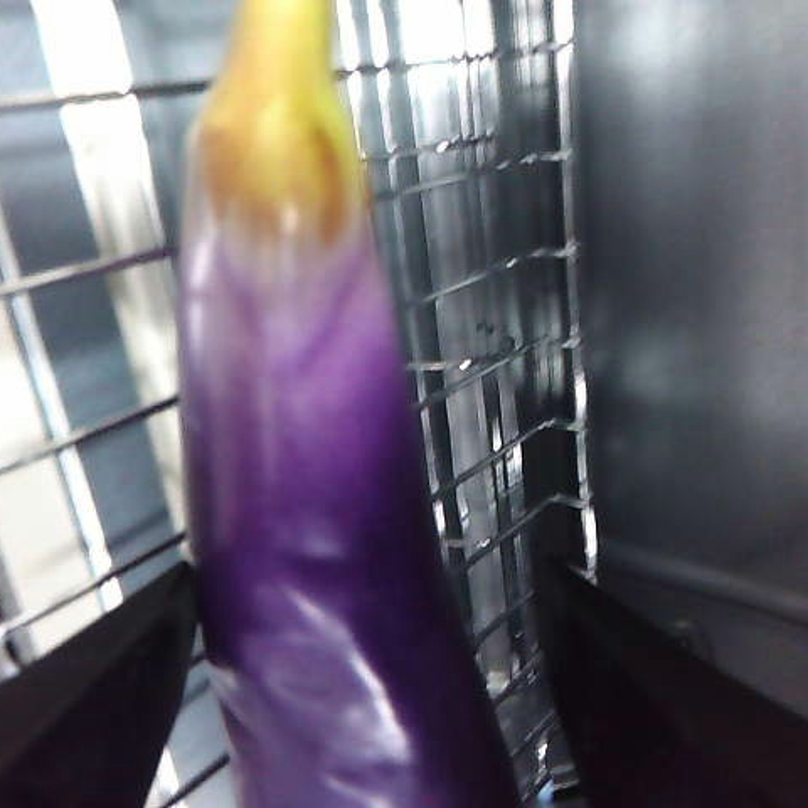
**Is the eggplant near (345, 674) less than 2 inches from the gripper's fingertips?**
yes

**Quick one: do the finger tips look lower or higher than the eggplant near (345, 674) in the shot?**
higher

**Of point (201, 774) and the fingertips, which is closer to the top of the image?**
the fingertips

